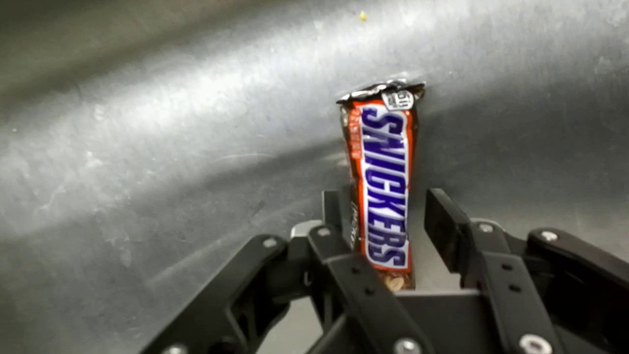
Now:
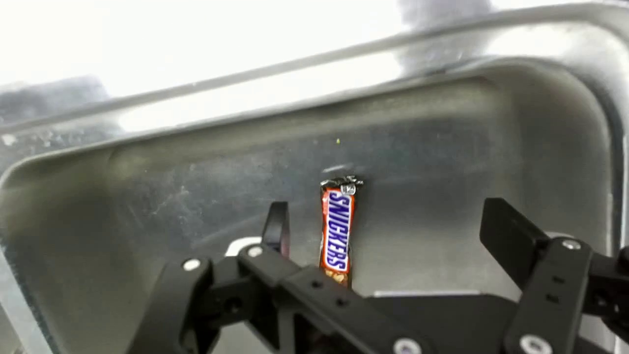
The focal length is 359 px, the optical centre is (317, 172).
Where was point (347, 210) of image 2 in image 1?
[400, 145]
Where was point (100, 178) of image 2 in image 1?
out of view
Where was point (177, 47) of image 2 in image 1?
out of view
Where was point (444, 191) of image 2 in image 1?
[583, 89]
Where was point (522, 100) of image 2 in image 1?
out of view
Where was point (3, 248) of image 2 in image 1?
out of view
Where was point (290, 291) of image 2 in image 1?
on the gripper
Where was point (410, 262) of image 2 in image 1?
hidden
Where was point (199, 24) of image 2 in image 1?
out of view
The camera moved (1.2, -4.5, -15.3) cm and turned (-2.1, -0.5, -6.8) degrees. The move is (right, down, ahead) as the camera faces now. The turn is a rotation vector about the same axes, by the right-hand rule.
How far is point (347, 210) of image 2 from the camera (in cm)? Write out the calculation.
In image 1: (400, 145)
Lens distortion: small
With the camera's turn undone = (400, 145) rotated by (2.1, 0.5, 6.8) degrees = (407, 142)
Disparity in y = 142 - 210 = -68 px
Pixels from centre = 142 - 172 = -30 px
Depth = (focal length × move down - pixels from centre × move ahead) / disparity = (359 × (-4.5) - (-30) × (-15.3)) / (-68) = (-1615.5 - 459) / (-68) = -2074.5 / (-68) = 30.5 cm
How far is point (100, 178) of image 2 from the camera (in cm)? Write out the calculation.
In image 1: out of view, so can't triangulate
Estimated depth ≈ 31.6 cm
